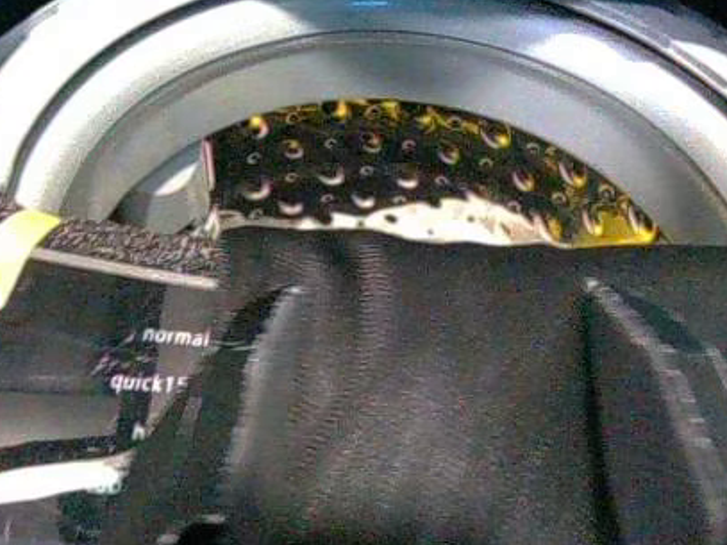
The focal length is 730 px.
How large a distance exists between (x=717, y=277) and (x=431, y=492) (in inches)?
2.48

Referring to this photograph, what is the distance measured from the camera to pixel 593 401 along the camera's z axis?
108 millimetres

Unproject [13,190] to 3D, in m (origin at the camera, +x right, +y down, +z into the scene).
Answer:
(-0.166, -0.039, 0.337)

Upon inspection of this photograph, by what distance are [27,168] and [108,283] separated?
264 mm

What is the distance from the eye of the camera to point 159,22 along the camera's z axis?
38.4cm

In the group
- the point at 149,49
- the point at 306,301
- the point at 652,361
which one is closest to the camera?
the point at 652,361

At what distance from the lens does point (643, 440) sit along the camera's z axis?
0.294 ft

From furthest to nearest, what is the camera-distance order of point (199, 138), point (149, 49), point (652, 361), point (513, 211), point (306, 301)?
point (513, 211) → point (199, 138) → point (149, 49) → point (306, 301) → point (652, 361)

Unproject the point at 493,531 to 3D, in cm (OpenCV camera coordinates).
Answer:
(1.8, 3.5, 10.1)

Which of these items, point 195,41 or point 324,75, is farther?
point 324,75

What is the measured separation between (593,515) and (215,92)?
0.379 meters

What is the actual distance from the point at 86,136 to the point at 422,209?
377 mm

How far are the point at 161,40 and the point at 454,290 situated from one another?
321mm

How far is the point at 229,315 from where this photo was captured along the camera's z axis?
0.112 meters

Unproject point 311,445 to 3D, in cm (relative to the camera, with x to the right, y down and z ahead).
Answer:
(-0.7, 2.4, 10.3)

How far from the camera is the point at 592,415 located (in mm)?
107

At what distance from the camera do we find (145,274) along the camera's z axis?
0.384 ft

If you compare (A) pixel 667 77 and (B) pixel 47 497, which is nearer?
(B) pixel 47 497

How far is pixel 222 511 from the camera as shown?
2.67 inches

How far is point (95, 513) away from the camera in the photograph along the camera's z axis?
0.094m

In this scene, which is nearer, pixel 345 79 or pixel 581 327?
pixel 581 327

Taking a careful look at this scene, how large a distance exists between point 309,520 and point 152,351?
3.4 centimetres

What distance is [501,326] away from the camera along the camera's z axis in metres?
0.117
